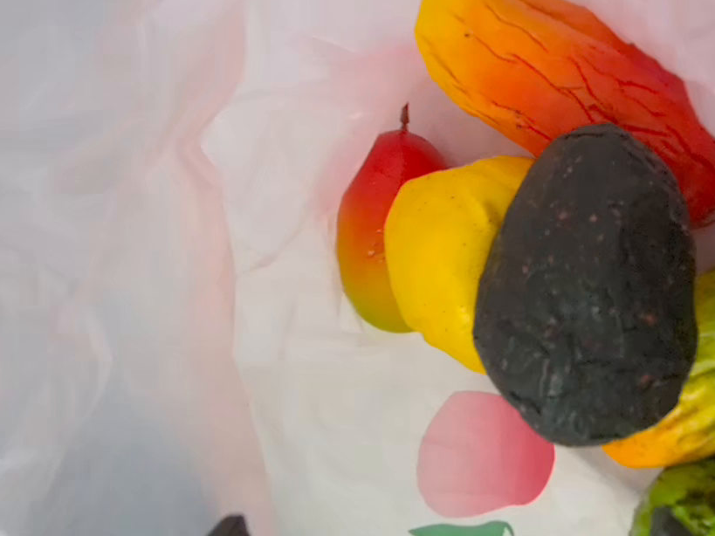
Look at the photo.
<question>Point (431,516): less than 13 cm from camera?
(A) Yes
(B) No</question>
<answer>(B)</answer>
<question>Calculate the distance from point (605,67) to point (554,285).
(A) 6.9 cm
(B) 3.6 cm</question>
<answer>(A)</answer>
<question>Given point (509,354) and point (464,300), return the one farther from the camera.
(A) point (464,300)
(B) point (509,354)</question>
<answer>(A)</answer>
<question>Not the pixel distance, the real one: how far is point (509,354) from point (464,300)?
(A) 3.9 cm
(B) 8.1 cm</question>
<answer>(A)</answer>
<question>Distance of point (554,285) from camera < 10 cm?
(A) No
(B) Yes</question>
<answer>(A)</answer>
<question>What's the distance to point (609,205) from the camera position?
(A) 7.2 cm
(B) 13.2 cm</question>
<answer>(B)</answer>
